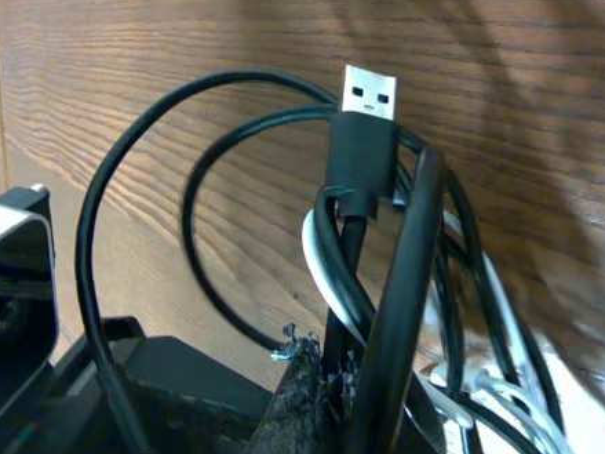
How far is the spot at pixel (288, 290) away from the USB plug at (368, 93)? Round it. Reply in plain English.
Close to 0.13m.
Next: the USB plug at (368, 93) or the spot at pixel (179, 215), which is closer to the camera? Reply in plain English.
The USB plug at (368, 93) is in front.
What's the range from the camera to the spot at pixel (342, 378)? Round it. Reply in plain English.
I'd say 0.08m.
Let me know the depth of the spot at pixel (327, 428). Round it. Reply in plain English.
It's 0.07m away.
the camera and the spot at pixel (557, 15) more than 0.21m apart?
nope
distance camera the spot at pixel (288, 290)
Round it. Reply in plain English.
Somewhere near 0.23m.
